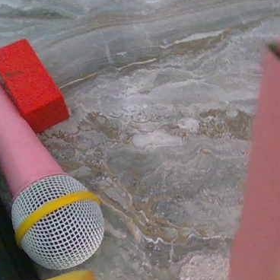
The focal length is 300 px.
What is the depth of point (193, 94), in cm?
25.4
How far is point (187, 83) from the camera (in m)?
0.258
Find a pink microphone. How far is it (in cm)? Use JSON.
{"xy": [30, 174], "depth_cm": 17.5}
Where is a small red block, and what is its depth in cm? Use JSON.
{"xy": [30, 84], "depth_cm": 20.8}
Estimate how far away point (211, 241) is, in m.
0.213
